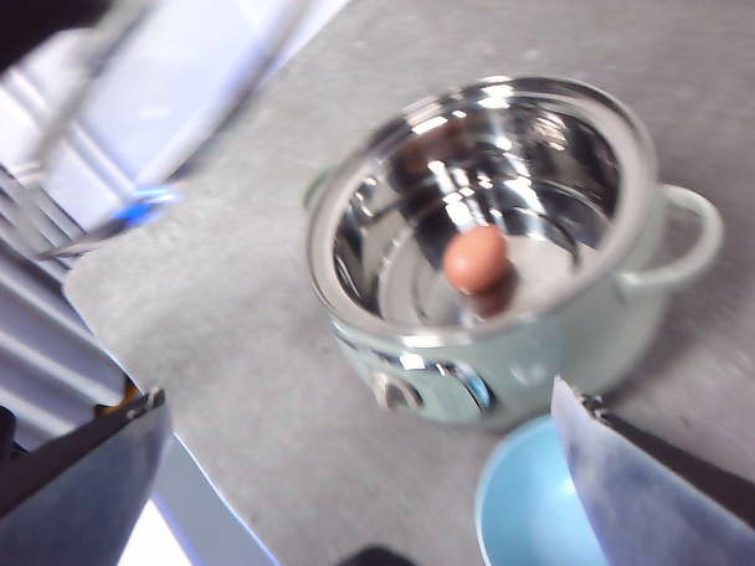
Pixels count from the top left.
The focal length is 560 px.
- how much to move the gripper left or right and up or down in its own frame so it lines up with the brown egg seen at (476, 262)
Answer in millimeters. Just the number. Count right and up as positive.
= 80, -53
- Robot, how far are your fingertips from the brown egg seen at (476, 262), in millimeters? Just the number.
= 292
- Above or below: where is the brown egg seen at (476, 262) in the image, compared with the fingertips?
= above
